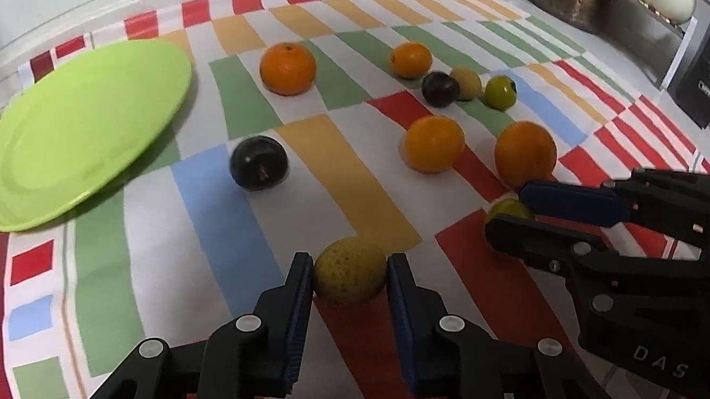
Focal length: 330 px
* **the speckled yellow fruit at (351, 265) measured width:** 2.5 centimetres
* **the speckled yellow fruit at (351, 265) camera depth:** 11.0 centimetres
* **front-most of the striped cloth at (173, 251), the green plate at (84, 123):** the striped cloth
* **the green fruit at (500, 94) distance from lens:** 23.1 centimetres
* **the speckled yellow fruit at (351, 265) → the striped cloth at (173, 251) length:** 9.2 centimetres
